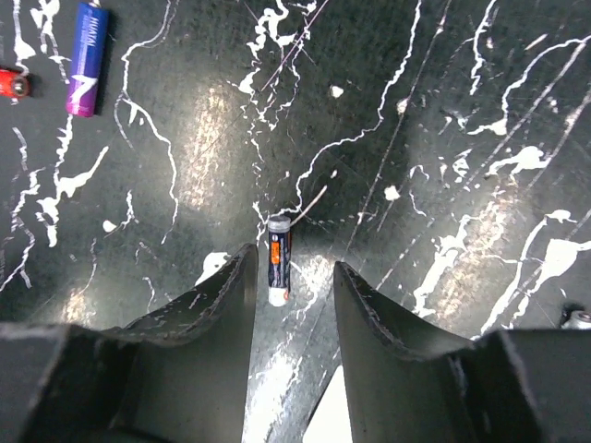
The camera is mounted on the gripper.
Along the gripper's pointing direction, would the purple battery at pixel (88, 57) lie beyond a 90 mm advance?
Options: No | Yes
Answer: No
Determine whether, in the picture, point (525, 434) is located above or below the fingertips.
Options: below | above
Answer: below
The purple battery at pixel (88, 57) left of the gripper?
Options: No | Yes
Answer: Yes
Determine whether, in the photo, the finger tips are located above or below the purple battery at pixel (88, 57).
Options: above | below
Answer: below
